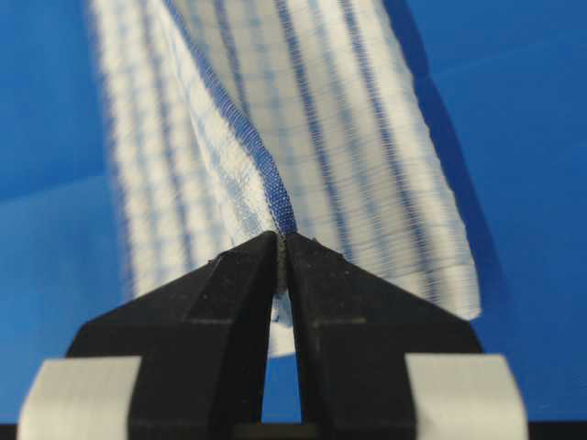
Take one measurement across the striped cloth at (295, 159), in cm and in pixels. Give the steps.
True size ≈ 14.3 cm
Opposite edges: (110, 159), (437, 159)
Size in the image = 437 - 110 = 327 px
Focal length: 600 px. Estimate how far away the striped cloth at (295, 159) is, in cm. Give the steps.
Distance from the camera = focal length * true size / size in the image = 600 * 14.3 / 327 = 26.2 cm
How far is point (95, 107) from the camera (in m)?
0.28
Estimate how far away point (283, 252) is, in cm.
14.3
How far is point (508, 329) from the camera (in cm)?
20.5
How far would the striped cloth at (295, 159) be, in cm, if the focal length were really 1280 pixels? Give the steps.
Distance from the camera = focal length * true size / size in the image = 1280 * 14.3 / 327 = 56.0 cm
